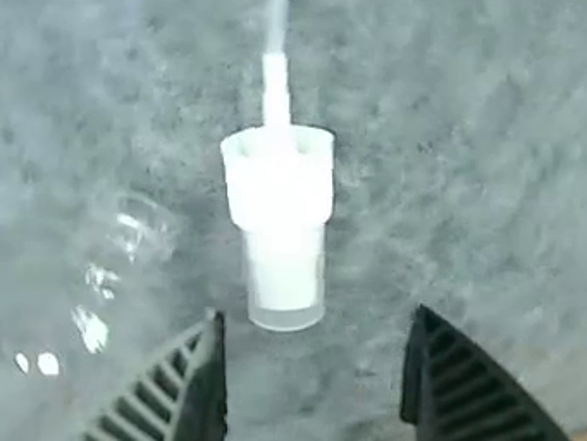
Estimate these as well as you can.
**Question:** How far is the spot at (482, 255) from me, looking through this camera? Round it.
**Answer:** 0.21m.

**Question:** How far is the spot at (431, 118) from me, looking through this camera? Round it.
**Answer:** 0.19m.

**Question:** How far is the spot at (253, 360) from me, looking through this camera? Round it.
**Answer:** 0.20m.

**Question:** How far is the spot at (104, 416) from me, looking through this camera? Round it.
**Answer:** 0.11m.

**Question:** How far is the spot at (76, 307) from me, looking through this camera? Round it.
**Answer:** 0.18m.

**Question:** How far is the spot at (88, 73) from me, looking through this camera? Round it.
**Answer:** 0.17m.

